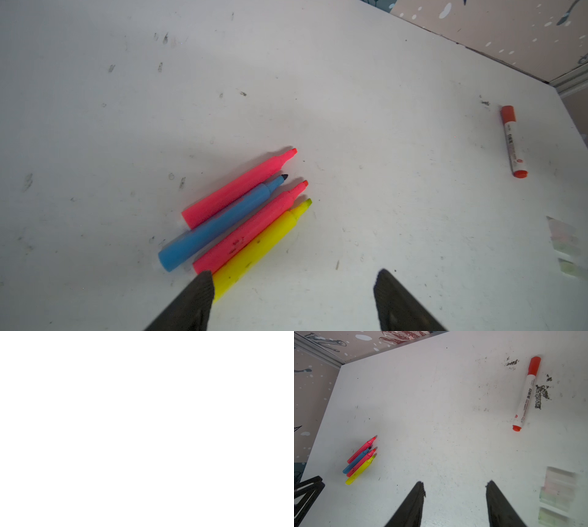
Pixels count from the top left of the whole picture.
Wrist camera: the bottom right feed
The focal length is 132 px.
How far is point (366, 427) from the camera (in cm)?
43.9
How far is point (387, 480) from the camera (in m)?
0.344
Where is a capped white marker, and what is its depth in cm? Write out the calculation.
Position in the image: (524, 398)
Edge pixels: (516, 431), (536, 356)
Span in the image = √((536 - 516)² + (431 - 356)²) = 78 px
Physical span ≈ 14.8 cm
Distance = focal length × physical span / span in the image = 132 × 14.8 / 78 = 25.0 cm
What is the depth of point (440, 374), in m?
0.372
